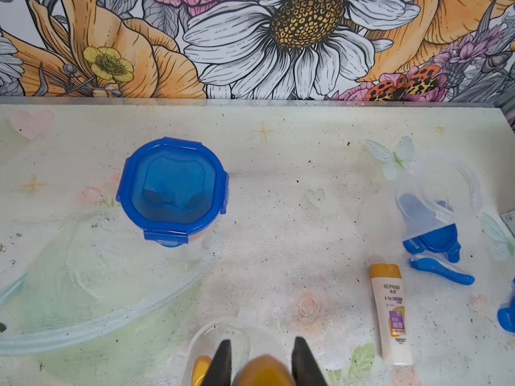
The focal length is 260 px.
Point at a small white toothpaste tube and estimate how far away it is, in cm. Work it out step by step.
Location: (385, 273)
Edges: (377, 316), (404, 312)
Apparent span = √((404 − 377)² + (316 − 312)²) = 27 px
True span ≈ 3.5 cm
Distance = focal length × true span / apparent span = 260 × 3.5 / 27 = 33.7 cm
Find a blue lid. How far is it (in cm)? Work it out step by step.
Location: (172, 187)
Edges: (131, 220), (214, 155)
Apparent span = √((214 − 131)² + (220 − 155)²) = 105 px
True span ≈ 8.5 cm
Distance = focal length × true span / apparent span = 260 × 8.5 / 105 = 21.0 cm
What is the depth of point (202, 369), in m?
0.194
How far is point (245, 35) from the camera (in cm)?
36.7
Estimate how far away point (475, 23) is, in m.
0.417
